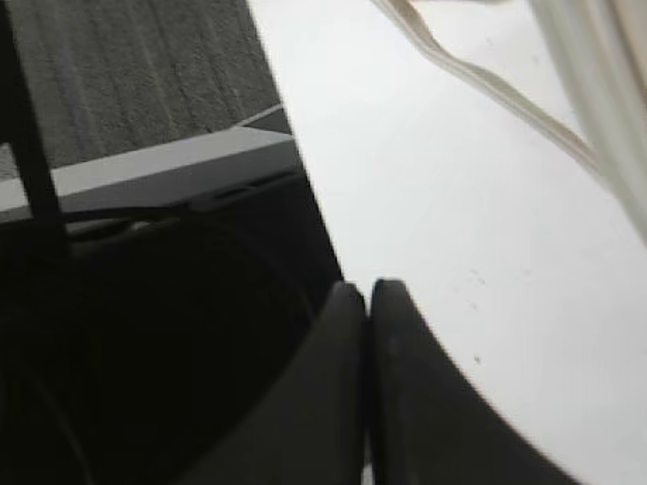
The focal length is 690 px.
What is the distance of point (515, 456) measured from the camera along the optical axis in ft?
0.232

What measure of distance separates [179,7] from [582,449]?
1.080 metres

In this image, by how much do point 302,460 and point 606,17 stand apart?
0.224 feet

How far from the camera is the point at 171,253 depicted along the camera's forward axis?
0.485 m

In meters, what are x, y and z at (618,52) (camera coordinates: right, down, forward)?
(0.040, -0.026, 0.090)

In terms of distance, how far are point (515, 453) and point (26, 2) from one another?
1.394 metres

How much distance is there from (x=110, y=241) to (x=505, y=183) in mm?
318

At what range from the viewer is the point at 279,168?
31.80 inches

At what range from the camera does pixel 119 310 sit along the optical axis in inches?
17.25

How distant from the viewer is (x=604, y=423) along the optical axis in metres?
0.223

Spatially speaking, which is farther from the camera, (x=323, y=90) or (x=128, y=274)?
(x=128, y=274)

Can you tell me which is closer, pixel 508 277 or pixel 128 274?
pixel 508 277

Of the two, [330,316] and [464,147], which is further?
[464,147]

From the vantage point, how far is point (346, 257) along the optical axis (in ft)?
0.837

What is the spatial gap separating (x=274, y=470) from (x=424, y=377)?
0.082ft

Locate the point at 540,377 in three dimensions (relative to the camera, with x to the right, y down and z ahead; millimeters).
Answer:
(72, 45, 230)

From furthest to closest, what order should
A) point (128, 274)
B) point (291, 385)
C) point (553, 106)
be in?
point (128, 274) → point (553, 106) → point (291, 385)

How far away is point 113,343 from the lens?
0.423m

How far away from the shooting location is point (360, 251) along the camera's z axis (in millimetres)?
253

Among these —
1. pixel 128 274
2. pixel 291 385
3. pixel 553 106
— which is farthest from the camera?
pixel 128 274

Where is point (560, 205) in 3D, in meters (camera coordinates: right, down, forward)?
(0.078, -0.012, 0.223)

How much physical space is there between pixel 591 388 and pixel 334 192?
0.363 ft

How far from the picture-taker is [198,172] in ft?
2.401
